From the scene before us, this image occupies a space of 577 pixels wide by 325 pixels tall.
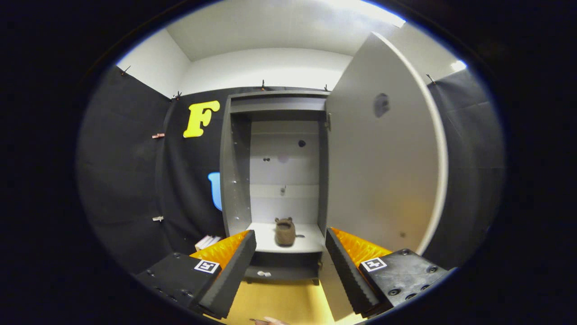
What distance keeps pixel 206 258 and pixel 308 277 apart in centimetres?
57.7

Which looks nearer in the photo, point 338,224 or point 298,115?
point 338,224

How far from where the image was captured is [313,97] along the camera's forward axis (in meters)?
0.44

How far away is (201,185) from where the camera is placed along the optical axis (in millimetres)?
795

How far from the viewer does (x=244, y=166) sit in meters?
0.64

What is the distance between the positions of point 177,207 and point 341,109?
110.9 centimetres

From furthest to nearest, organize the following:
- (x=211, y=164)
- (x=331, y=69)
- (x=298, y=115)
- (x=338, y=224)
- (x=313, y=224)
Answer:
(x=331, y=69), (x=211, y=164), (x=313, y=224), (x=298, y=115), (x=338, y=224)

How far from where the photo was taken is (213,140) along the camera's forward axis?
2.667 feet

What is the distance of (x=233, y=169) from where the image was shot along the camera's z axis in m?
0.50

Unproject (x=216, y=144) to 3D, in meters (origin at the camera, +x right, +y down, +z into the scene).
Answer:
(-0.466, -0.171, 0.814)

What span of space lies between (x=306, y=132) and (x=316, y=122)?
8.5 cm

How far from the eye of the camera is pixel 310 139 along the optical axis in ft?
2.37

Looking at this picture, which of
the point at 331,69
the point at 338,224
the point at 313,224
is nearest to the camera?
the point at 338,224

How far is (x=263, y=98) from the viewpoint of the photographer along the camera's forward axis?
0.44 metres

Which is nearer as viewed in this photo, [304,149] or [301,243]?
[301,243]

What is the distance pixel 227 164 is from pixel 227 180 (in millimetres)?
61

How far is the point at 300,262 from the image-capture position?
1.820 feet

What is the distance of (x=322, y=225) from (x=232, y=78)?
1246 mm

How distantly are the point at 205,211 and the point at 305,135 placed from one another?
79.6 centimetres

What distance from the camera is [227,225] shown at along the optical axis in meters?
0.41

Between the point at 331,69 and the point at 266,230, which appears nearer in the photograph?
the point at 266,230

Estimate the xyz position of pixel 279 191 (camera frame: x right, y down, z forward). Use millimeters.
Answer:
(-63, 128, 718)

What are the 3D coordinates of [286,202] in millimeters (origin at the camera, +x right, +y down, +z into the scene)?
(-28, 194, 718)
